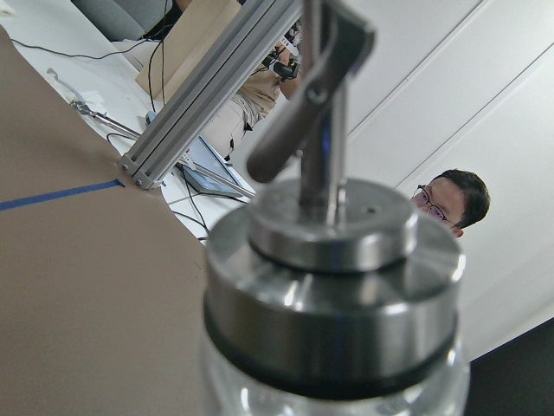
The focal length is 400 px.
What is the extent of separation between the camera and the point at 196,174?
1.005 m

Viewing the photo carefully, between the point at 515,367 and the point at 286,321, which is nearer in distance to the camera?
the point at 286,321

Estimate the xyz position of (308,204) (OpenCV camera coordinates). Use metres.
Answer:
(0.013, -0.001, 0.169)

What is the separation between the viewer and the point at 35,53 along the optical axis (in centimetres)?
92.8

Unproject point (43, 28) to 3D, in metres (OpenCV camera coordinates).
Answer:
(-0.628, -0.478, 1.067)

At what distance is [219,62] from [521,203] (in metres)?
2.296

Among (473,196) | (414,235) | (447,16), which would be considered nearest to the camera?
(414,235)

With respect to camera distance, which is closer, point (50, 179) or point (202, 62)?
point (50, 179)

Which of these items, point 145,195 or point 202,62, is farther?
point 145,195

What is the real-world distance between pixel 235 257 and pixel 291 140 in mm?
52

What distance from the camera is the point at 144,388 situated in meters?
0.385

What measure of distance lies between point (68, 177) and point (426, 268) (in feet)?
1.644

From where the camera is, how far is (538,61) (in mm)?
2141

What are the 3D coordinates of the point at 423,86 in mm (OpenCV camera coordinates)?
(835, -690, 2295)

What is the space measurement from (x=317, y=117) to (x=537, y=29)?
2.558 meters

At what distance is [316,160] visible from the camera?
0.160 meters

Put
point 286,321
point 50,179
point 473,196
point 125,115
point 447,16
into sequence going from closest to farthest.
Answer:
point 286,321, point 50,179, point 125,115, point 473,196, point 447,16

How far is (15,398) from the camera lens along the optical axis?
0.980ft

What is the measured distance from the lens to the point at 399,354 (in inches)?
5.82

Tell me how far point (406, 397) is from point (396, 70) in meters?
2.389

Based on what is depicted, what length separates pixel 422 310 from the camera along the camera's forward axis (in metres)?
0.148

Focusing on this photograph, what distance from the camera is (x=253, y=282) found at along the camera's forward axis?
0.150m

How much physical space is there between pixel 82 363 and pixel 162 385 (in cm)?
8.3
